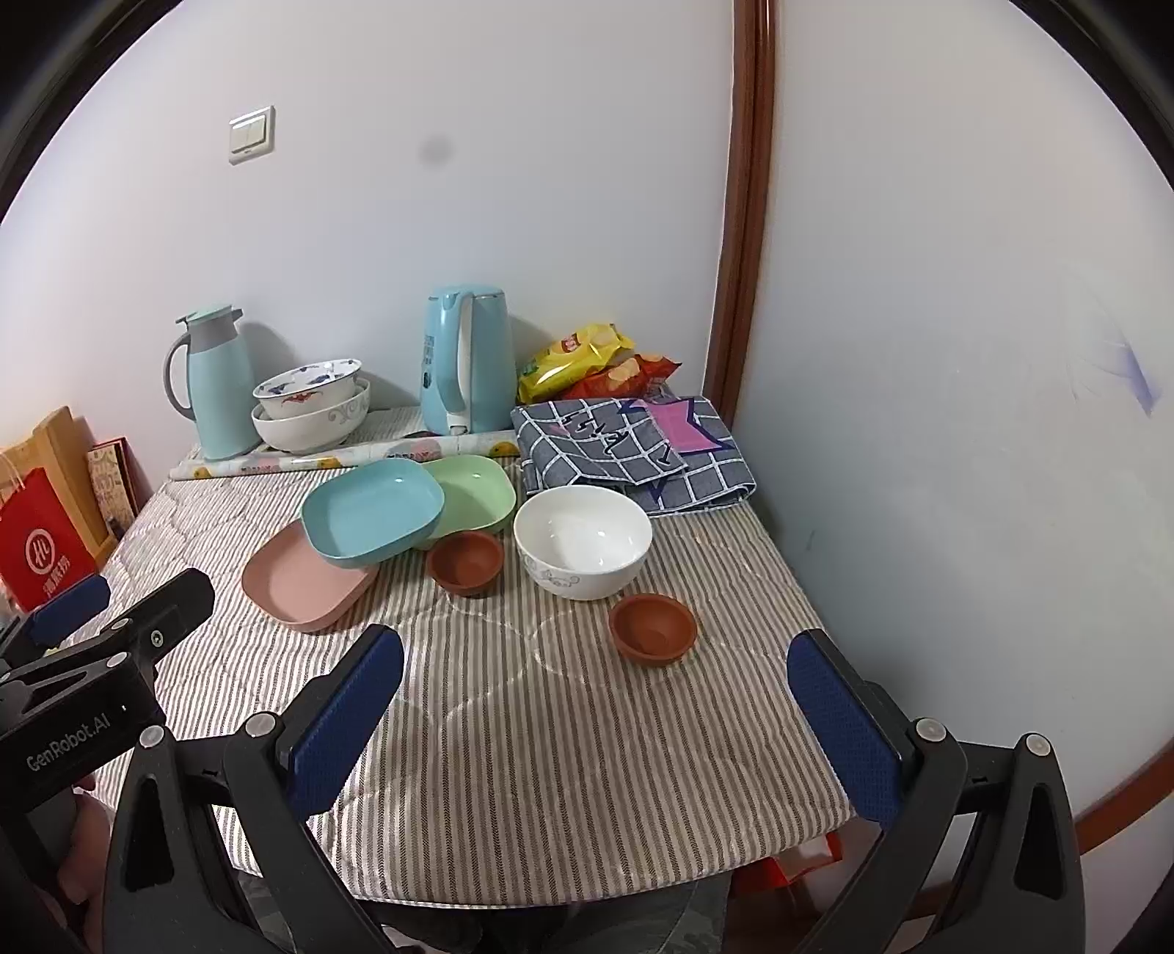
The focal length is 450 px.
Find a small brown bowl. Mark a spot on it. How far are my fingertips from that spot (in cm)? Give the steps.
Where the fingertips would meet: at (599, 624), depth ≈ 12.9 cm
Small brown bowl: at (654, 630), depth ≈ 37.1 cm
Ahead = object depth − fingertip depth = 37.1 − 12.9 = 24.2 cm
Right of the fingertips ≈ 4.8 cm
Down from the fingertips ≈ 7.4 cm
Distance = √(ahead² + right² + down²) = √(24.2² + 4.8² + 7.4²) = 25.8 cm
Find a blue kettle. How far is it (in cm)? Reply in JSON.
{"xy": [470, 372], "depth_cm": 56.2}
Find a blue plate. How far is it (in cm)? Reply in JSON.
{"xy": [368, 514], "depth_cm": 42.5}
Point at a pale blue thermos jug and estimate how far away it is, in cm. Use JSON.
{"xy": [221, 382], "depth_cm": 49.7}
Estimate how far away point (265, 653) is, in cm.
31.2
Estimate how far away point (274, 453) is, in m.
0.55
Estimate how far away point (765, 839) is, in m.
0.23
